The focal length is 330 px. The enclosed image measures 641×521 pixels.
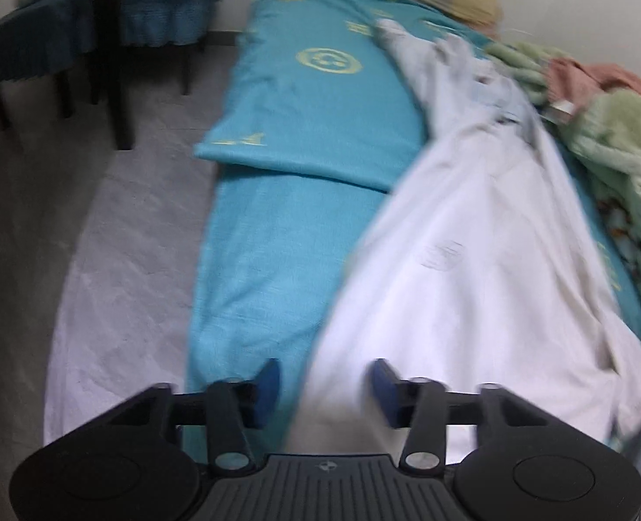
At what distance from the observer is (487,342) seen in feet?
0.600

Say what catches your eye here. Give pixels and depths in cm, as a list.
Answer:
- folded teal blanket [317, 116]: 29.2 cm
- garment [478, 264]: 20.7 cm

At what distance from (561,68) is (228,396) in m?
0.894

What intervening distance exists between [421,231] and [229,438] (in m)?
0.182

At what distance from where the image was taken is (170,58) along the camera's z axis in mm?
955

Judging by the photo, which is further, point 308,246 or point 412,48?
point 412,48

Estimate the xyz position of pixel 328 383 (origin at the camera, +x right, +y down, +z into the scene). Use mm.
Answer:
(4, 58, 145)

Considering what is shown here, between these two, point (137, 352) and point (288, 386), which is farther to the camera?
point (137, 352)

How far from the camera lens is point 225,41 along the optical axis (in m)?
1.064

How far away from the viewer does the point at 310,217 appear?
228 millimetres

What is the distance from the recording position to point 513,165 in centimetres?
32.7

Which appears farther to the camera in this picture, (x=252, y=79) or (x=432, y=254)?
(x=252, y=79)

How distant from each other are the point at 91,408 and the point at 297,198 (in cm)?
52.8

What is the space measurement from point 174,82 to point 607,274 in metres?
1.216

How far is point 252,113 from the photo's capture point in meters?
0.296

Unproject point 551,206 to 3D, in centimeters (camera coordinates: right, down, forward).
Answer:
(26.5, -6.9, 30.3)

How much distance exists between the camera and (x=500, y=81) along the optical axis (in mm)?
402

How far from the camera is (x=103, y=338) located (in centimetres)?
49.5
